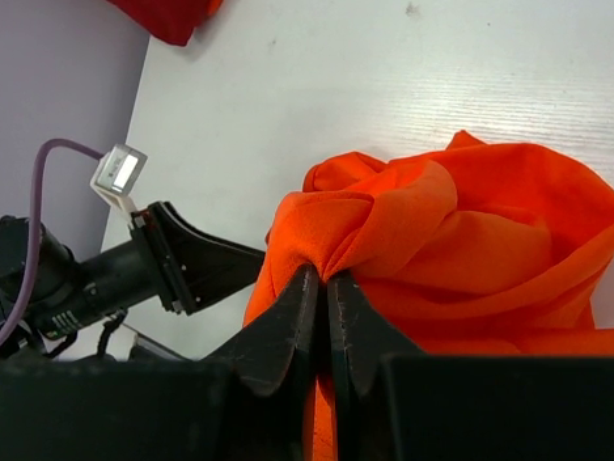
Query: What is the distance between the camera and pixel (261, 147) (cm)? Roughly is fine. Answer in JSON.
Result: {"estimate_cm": 63}
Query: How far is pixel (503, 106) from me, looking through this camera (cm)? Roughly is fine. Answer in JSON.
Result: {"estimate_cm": 44}
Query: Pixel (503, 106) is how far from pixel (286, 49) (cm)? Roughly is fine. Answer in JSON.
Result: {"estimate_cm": 29}
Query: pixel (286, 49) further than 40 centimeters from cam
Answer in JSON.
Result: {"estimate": true}
